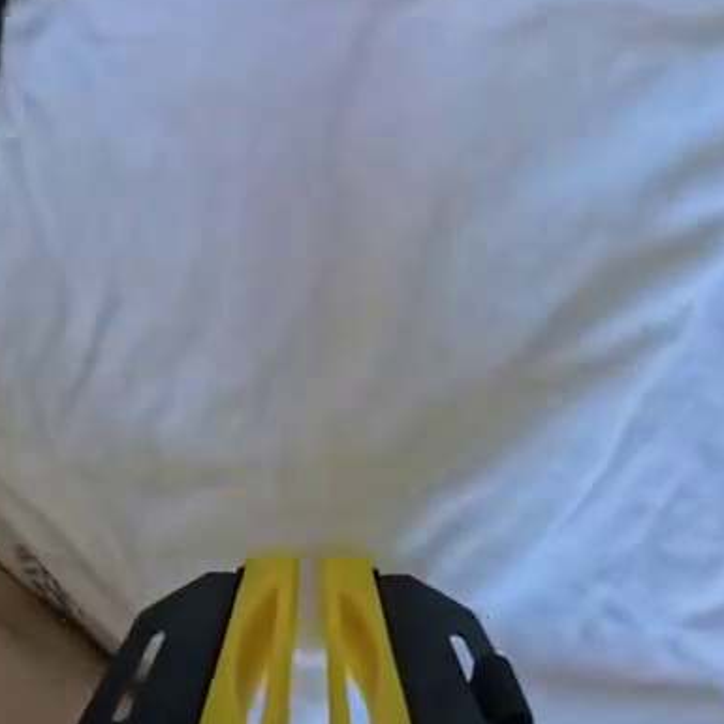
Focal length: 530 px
* **closer to viewer point (369,645) vs point (301,301):** point (369,645)
* **point (418,149) depth (from camera):** 171 millimeters
* **distance camera to point (574,232):** 147 millimeters
* **range point (369,645) to point (168,147):** 217 millimeters
* **spatial distance point (632,409) to point (574,232):** 51 millimeters
* **depth to point (168,147):** 221 millimeters
* **point (632,409) range from camera:** 133 millimeters
* **point (585,324) camera distance:** 142 millimeters
